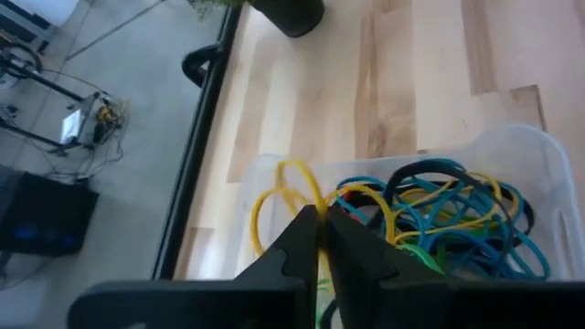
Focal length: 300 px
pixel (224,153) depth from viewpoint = 15 inches
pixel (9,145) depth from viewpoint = 146 inches
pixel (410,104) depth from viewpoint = 11 inches
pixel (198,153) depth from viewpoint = 16 inches
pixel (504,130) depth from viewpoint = 9 inches
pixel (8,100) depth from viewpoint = 154 inches
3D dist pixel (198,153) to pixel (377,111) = 9 inches
